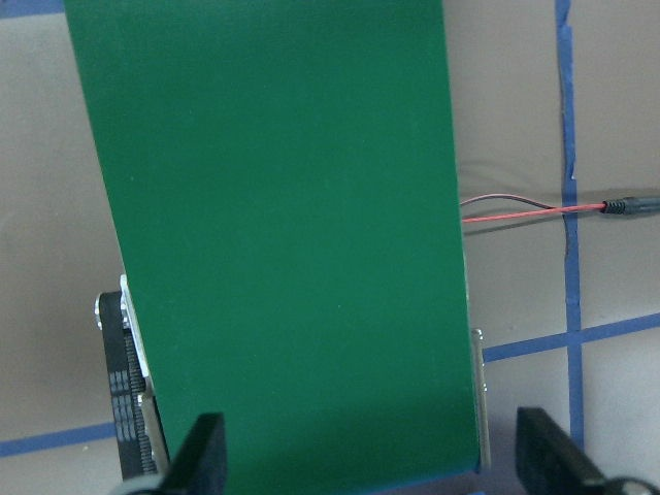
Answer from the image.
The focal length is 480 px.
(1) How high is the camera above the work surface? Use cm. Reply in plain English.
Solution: The camera is 28.0 centimetres above the work surface.
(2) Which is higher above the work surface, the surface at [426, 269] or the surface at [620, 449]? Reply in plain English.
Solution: Of the surface at [426, 269] and the surface at [620, 449], the surface at [426, 269] is higher.
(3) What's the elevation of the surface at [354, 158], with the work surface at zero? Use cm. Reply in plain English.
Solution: Measured up from the work surface, the surface at [354, 158] is at 7.3 centimetres.
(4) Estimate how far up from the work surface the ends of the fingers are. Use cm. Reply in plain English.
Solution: To bring its tips level with the work surface, the hand must descend 13.6 centimetres.
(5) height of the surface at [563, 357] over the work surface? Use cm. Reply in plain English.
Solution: Measured up from the work surface, the surface at [563, 357] is at 0.0 centimetres.
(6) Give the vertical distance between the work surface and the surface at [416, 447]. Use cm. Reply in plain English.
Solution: Relative to the work surface, the height of the surface at [416, 447] is 7.2 centimetres.
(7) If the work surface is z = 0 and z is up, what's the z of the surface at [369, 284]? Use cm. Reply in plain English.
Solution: Relative to the work surface, the height of the surface at [369, 284] is 7.3 centimetres.
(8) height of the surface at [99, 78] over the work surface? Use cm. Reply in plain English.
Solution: The surface at [99, 78] is 7.4 centimetres above the work surface.
